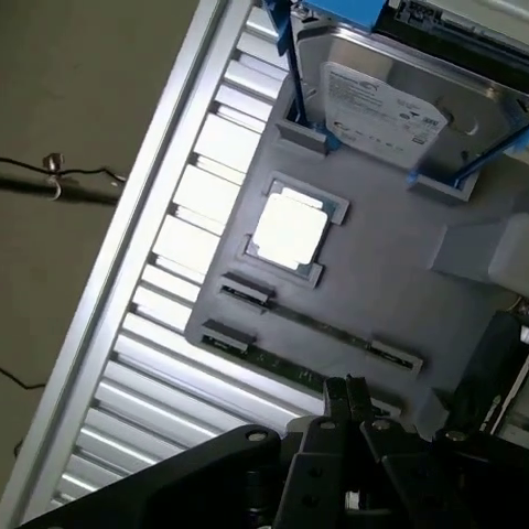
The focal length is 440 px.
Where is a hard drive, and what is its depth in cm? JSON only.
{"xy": [385, 105], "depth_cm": 19.8}
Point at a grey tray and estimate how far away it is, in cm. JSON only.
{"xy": [401, 287], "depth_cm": 30.1}
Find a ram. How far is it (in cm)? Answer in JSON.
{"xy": [278, 365], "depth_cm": 29.5}
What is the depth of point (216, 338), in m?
0.29
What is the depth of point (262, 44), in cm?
30.7
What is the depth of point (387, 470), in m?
0.09
